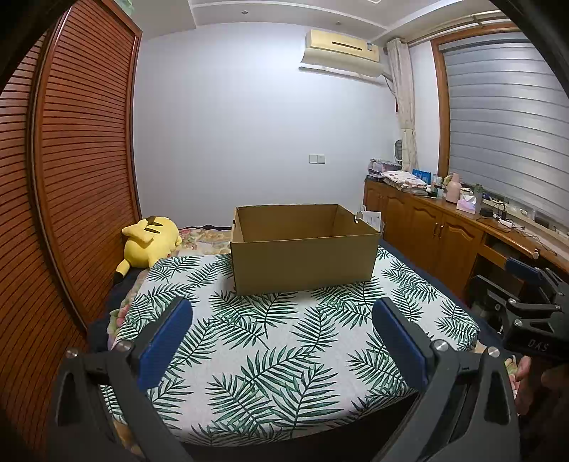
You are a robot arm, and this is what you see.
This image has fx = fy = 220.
Depth ordering question: point x=333, y=230 in front of point x=192, y=116 relative to the camera? Return a boolean.
True

Say the depth of point x=438, y=284. Use cm. No need to be exact. Write numbers in words.
Eighty-six centimetres

Let me check the distance from point x=333, y=230 to the leaf-print cloth at pixel x=284, y=341. Use cm. No need to be exact. Write numbers in words.
Forty-one centimetres

Going by depth from the camera, is point x=319, y=109 the nearer one relative to the leaf-print cloth at pixel x=284, y=341? Return a boolean.
False

Distance of point x=202, y=322 from the lens (cm)? No need to be exact. Write numbers in words.
Thirty-six centimetres

does point x=385, y=197 sit further than 400 centimetres away from the lens
Return a boolean.
False

I want to know how far point x=438, y=129 is from the camera. Use cm. No need to be exact. Write numbers in words.
One hundred fifty centimetres

